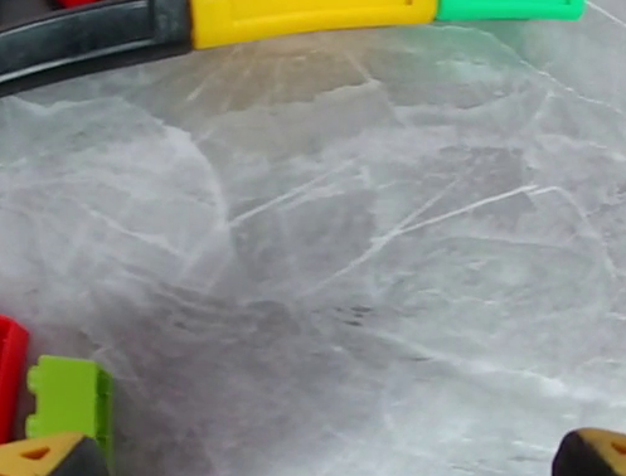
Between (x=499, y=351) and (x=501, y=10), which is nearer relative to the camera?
(x=499, y=351)

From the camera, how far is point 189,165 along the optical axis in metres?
0.216

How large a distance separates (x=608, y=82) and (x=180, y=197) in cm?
28.4

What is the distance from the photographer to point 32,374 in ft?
0.475

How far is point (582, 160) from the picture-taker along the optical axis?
26.9 centimetres

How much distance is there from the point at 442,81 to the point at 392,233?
9.6 cm

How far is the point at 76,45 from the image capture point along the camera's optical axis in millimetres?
184

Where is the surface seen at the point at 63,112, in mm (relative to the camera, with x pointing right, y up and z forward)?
(-111, 54, 211)

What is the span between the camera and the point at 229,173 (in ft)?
0.716

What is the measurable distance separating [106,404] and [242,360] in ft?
0.176

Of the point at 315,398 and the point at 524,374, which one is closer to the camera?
the point at 315,398

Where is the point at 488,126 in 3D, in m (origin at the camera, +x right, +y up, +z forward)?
(0.090, 0.057, 0.260)

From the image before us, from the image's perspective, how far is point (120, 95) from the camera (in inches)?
8.66

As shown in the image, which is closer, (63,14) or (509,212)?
(63,14)

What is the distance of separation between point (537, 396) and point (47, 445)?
19.8 centimetres

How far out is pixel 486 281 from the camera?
22.7cm

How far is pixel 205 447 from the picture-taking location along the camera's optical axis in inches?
6.97
